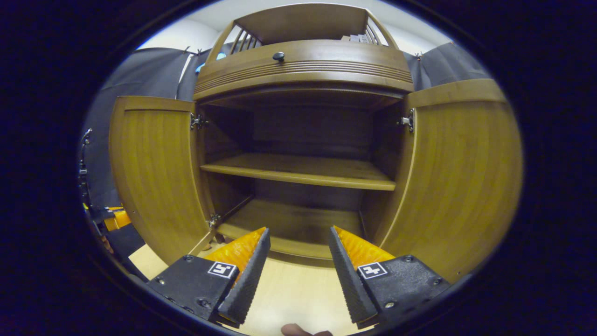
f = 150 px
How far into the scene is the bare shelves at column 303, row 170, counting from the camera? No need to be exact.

Somewhere near 379 mm.

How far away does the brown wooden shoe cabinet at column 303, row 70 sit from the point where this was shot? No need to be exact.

Somewhere near 237 mm.

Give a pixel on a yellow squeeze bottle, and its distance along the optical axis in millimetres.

This photo doesn't show any yellow squeeze bottle.

